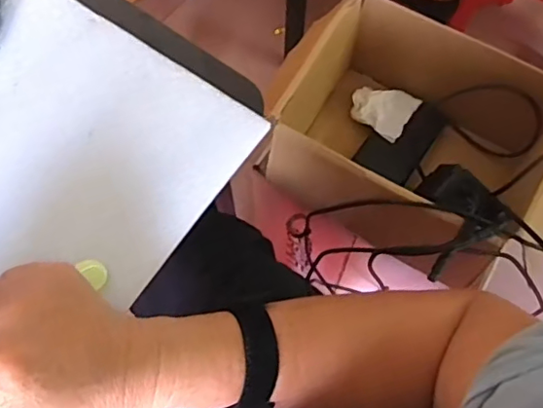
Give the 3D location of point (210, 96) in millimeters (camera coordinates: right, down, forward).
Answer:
(-45, -79, 411)

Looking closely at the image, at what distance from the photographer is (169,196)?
15.39 inches

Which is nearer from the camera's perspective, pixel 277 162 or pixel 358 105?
pixel 277 162

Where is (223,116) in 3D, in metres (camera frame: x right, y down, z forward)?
(-0.035, -0.064, 0.406)

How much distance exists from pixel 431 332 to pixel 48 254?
0.259 meters

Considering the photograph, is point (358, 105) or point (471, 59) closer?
point (471, 59)

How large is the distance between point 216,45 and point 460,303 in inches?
41.91

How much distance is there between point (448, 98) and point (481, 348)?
0.457 meters

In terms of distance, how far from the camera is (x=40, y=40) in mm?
429

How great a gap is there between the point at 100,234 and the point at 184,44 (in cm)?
16.2

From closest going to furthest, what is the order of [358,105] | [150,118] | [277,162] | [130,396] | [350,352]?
[130,396]
[350,352]
[150,118]
[277,162]
[358,105]

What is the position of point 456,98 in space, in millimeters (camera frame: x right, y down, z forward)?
(244, -138, 732)

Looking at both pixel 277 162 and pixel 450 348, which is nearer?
pixel 450 348

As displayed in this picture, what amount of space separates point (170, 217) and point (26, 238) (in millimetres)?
96

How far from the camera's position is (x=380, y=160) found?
2.331 ft

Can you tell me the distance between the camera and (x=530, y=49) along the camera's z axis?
130.9 centimetres

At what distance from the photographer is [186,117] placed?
0.407 meters

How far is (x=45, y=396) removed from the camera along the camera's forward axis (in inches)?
11.05

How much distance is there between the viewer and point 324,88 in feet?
2.441

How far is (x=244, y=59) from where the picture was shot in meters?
1.306

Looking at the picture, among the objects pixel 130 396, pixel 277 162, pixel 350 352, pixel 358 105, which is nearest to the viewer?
pixel 130 396

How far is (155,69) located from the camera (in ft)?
1.374

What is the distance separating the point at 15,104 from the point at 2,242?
10.6 cm
